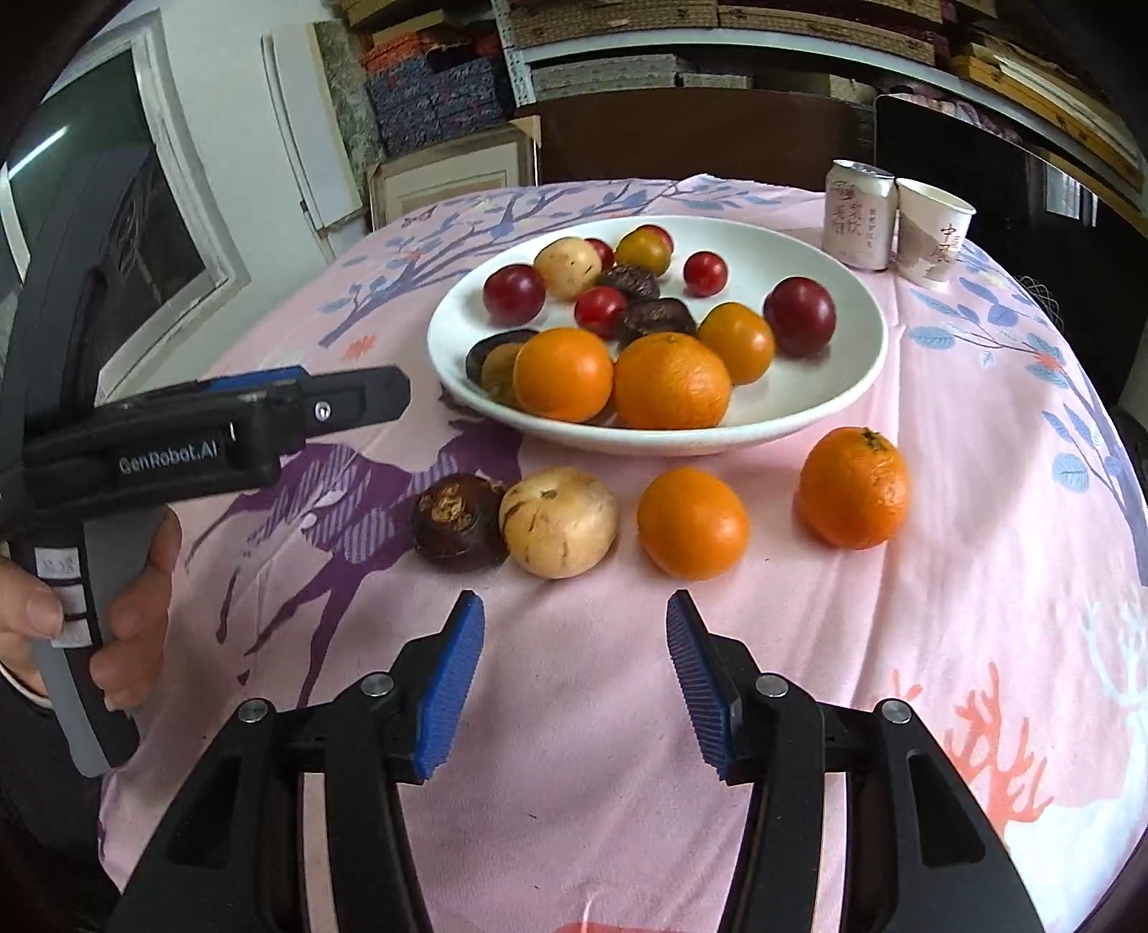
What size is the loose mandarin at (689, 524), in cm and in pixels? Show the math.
Real size ≈ 3.9 cm
Edge pixels: (649, 484), (732, 567)
Size in pixels = sqrt((732 - 649)^2 + (567 - 484)^2) = 117 px
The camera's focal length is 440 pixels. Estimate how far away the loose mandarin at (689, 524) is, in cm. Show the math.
Depth = focal length * real size / size in pixels = 440 * 3.9 / 117 = 14.7 cm
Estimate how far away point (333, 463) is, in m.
0.23
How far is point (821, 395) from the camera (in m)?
0.18
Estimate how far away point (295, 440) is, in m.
0.10
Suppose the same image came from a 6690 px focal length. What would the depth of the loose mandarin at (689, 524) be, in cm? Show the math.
Depth = focal length * real size / size in pixels = 6690 * 3.9 / 117 = 223.0 cm
